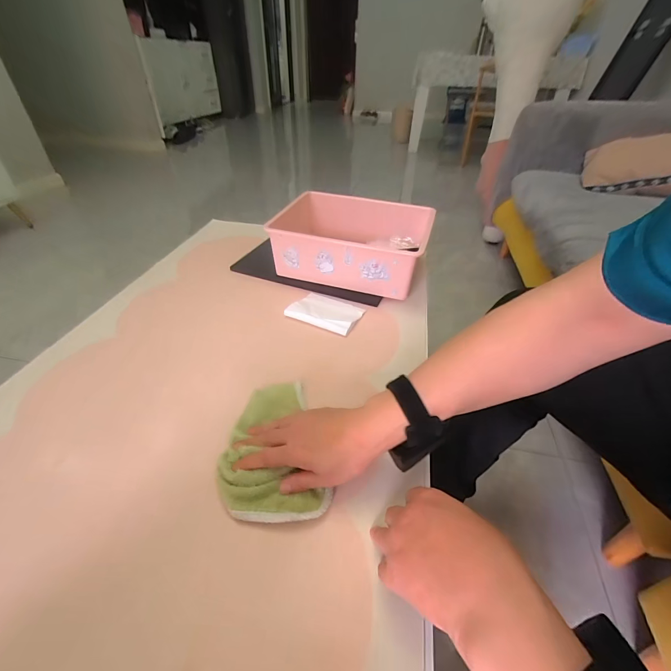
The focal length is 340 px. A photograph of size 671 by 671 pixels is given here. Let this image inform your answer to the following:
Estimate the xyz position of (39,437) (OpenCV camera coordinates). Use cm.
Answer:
(-36.4, 12.5, 41.2)

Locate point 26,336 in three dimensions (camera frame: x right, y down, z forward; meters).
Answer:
(-1.069, 0.003, 1.160)

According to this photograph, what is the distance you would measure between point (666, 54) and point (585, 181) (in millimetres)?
1201

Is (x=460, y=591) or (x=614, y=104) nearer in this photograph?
(x=460, y=591)

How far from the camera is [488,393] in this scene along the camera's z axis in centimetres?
30.7

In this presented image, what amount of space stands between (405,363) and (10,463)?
1.680 feet

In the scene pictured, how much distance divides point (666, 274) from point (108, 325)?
2.342 ft

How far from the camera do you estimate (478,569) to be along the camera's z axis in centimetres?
19.7

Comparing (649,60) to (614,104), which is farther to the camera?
(649,60)

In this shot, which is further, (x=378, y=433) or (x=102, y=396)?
(x=102, y=396)

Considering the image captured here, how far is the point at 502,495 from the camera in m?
0.718

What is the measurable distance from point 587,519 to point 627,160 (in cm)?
111.3

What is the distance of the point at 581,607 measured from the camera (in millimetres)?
593

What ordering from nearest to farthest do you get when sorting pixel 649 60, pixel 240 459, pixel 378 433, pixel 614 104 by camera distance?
1. pixel 378 433
2. pixel 240 459
3. pixel 614 104
4. pixel 649 60

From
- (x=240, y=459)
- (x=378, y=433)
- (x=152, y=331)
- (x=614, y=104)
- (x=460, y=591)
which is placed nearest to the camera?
(x=460, y=591)

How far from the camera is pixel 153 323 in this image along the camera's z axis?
59.1 cm

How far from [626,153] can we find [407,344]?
118.2cm

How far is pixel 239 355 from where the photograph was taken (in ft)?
1.797

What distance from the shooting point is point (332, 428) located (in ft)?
1.132

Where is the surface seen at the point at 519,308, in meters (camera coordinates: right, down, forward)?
(0.159, -0.023, 0.290)

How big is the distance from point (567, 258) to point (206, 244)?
863mm

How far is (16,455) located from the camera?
15.57 inches

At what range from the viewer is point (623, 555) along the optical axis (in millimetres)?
590
